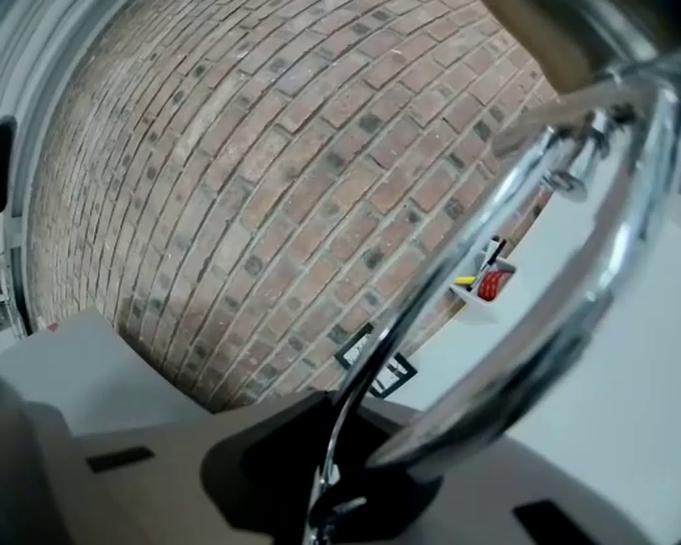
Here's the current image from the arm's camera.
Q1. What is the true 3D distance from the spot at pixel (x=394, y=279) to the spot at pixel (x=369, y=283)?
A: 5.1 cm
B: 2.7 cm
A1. A: 5.1 cm

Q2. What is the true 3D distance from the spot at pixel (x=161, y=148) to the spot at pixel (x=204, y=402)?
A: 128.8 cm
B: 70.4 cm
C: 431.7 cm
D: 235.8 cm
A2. B: 70.4 cm

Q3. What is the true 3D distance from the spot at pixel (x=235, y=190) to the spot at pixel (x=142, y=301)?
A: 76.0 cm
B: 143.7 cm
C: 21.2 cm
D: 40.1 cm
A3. D: 40.1 cm

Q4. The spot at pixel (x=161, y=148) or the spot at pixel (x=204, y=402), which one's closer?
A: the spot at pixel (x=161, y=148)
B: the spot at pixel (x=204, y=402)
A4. A: the spot at pixel (x=161, y=148)

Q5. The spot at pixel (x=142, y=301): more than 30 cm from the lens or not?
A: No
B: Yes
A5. B: Yes

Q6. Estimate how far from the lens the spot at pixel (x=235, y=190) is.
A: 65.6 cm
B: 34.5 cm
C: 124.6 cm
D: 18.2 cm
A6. B: 34.5 cm

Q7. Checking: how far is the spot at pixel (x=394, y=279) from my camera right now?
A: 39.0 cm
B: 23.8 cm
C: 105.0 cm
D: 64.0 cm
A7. A: 39.0 cm

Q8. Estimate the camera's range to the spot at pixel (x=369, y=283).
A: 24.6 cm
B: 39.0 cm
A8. B: 39.0 cm

